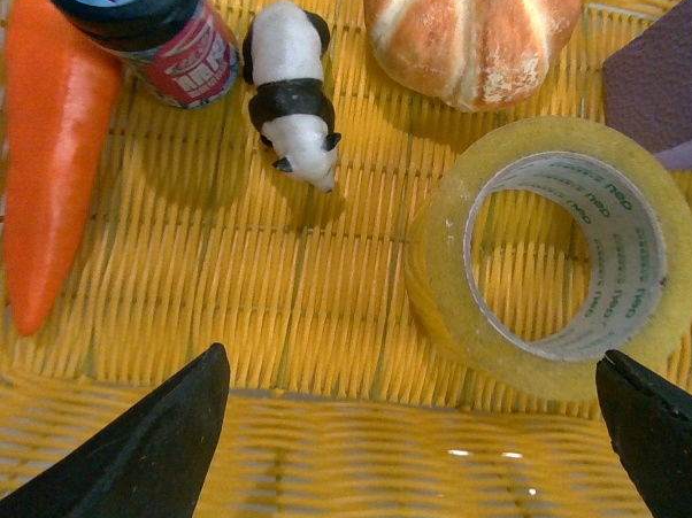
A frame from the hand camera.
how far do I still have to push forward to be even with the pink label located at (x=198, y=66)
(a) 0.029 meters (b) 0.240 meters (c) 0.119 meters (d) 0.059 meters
(c) 0.119 meters
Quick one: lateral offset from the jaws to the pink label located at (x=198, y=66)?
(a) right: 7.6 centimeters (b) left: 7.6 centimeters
(b) left: 7.6 centimeters
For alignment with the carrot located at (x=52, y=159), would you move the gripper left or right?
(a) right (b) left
(b) left
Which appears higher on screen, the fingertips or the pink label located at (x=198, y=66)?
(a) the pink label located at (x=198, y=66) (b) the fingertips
(a) the pink label located at (x=198, y=66)
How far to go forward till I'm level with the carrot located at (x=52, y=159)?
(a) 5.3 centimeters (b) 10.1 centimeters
(b) 10.1 centimeters
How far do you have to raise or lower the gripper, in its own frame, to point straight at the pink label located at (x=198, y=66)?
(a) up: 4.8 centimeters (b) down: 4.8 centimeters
(a) up: 4.8 centimeters
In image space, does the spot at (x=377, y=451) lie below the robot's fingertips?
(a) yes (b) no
(a) yes
